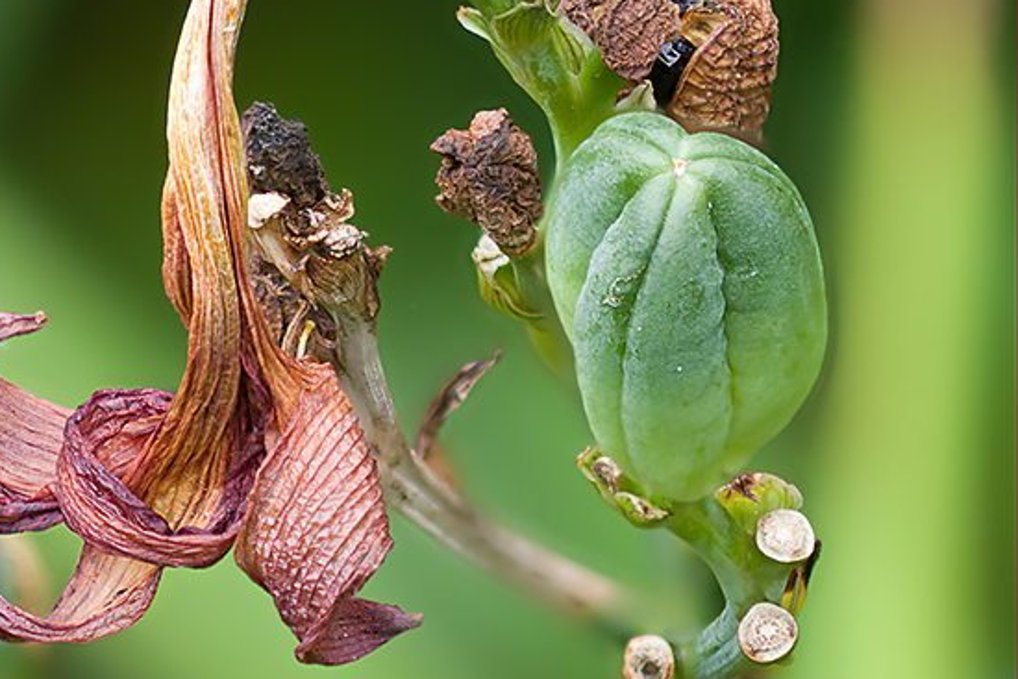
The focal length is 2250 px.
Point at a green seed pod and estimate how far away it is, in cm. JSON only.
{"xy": [683, 300], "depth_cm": 15.6}
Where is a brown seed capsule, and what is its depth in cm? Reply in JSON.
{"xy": [728, 60], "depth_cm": 17.0}
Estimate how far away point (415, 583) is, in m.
0.220
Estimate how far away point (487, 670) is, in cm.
22.0
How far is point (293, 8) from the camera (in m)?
0.227
